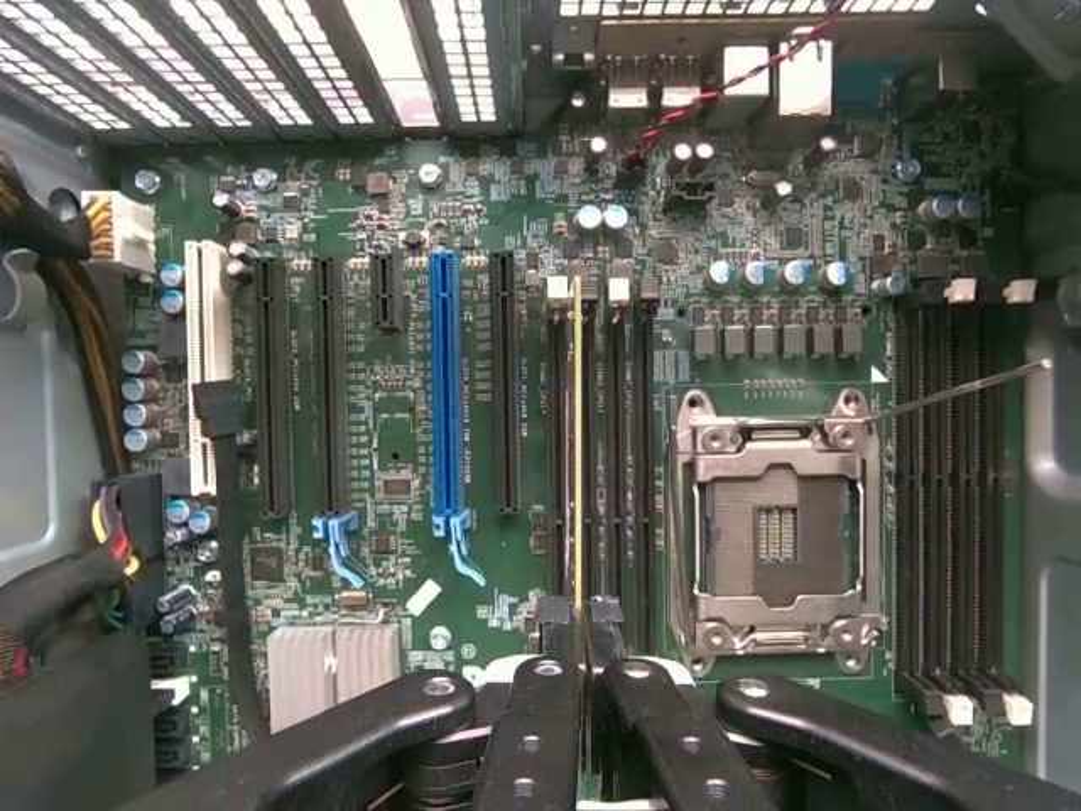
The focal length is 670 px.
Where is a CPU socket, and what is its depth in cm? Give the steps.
Location: (774, 499)
Edges: (773, 418), (776, 653)
Apparent size = √((776 - 773)² + (653 - 418)²) = 235 px
Physical size ≈ 8.3 cm
Depth = focal length · physical size / apparent size = 670 · 8.3 / 235 = 23.7 cm
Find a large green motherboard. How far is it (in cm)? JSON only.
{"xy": [632, 296], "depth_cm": 22.7}
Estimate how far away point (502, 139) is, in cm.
23.6
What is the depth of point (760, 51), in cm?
20.6
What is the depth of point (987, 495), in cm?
23.6
